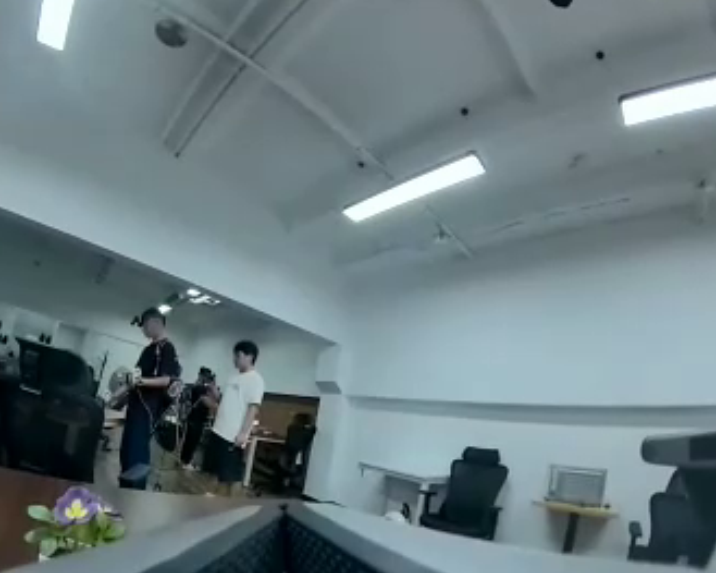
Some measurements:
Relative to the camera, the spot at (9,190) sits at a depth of 1598 millimeters.
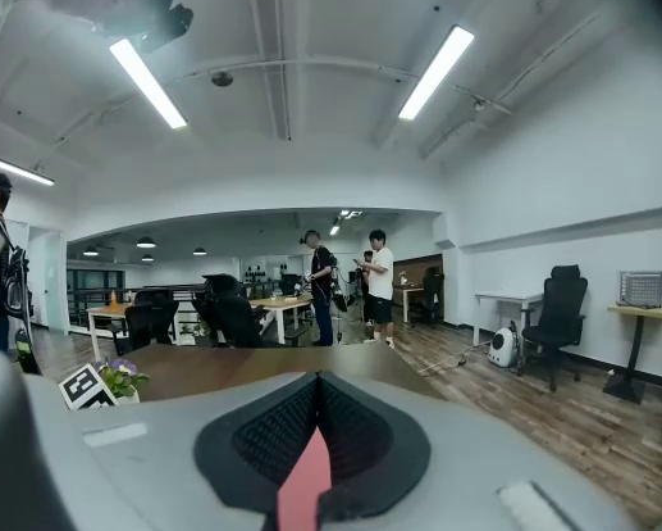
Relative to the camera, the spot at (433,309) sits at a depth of 3197 millimeters.
